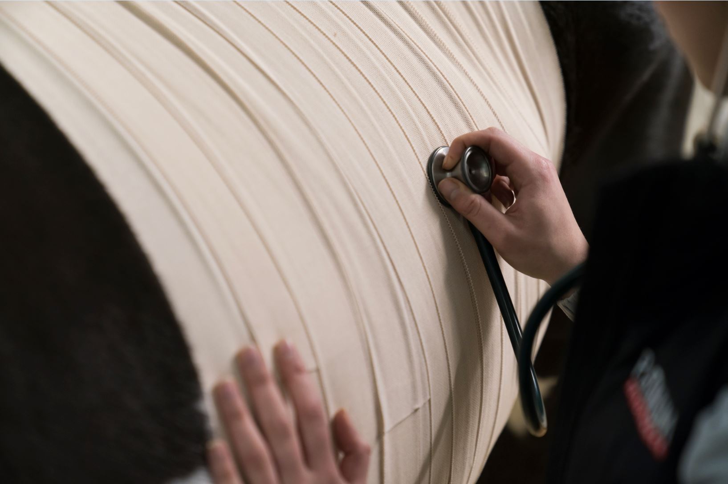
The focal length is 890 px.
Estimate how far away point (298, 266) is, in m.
0.561
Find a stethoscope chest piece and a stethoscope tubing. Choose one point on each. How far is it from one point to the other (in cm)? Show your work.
Stethoscope chest piece: at (462, 170), depth ~ 65.2 cm
Stethoscope tubing: at (514, 337), depth ~ 67.2 cm
Gap in the image plane ~ 13.1 cm
Depth gap = 67.2 - 65.2 = 2.0 cm
Total distance = sqrt(gap in the image plane**2 + depth gap**2) = sqrt(13.1**2 + 2.0**2) = 13.3 cm
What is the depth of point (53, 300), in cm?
47.9
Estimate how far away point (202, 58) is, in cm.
58.5
